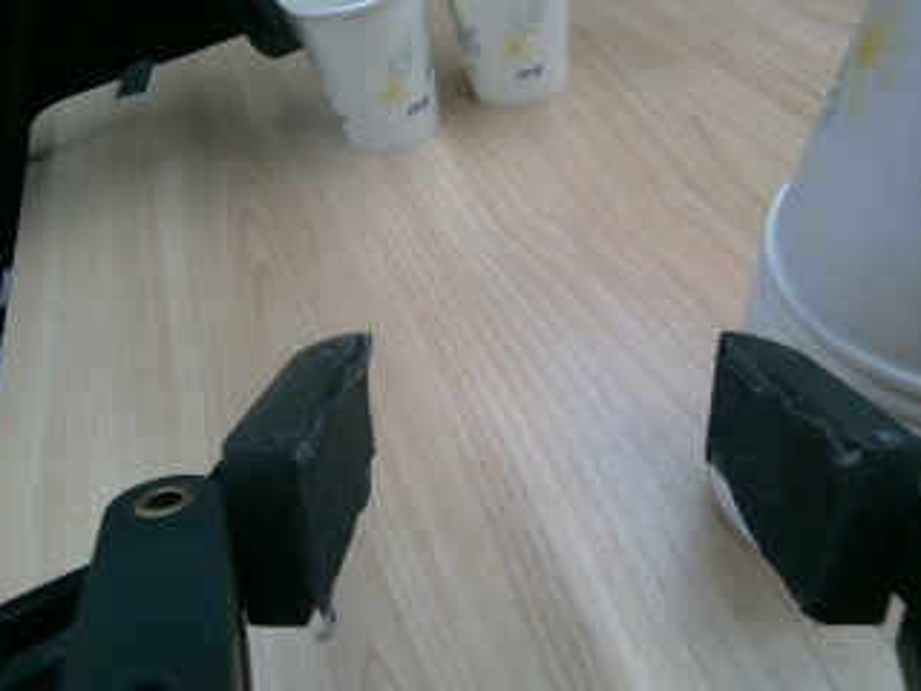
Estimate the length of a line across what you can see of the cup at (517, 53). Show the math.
Actual size ≈ 5.1 cm
Endpoints: (467, 53), (565, 53)
Apparent size = 565 - 467 = 98 px
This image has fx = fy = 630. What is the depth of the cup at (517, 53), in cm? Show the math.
Depth = focal length * actual size / apparent size = 630 * 5.1 / 98 = 32.8 cm
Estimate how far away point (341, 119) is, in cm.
32.6
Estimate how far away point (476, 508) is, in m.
0.203
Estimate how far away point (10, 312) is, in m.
0.304
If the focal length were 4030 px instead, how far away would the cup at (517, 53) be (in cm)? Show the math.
Depth = focal length * actual size / apparent size = 4030 * 5.1 / 98 = 209.7 cm
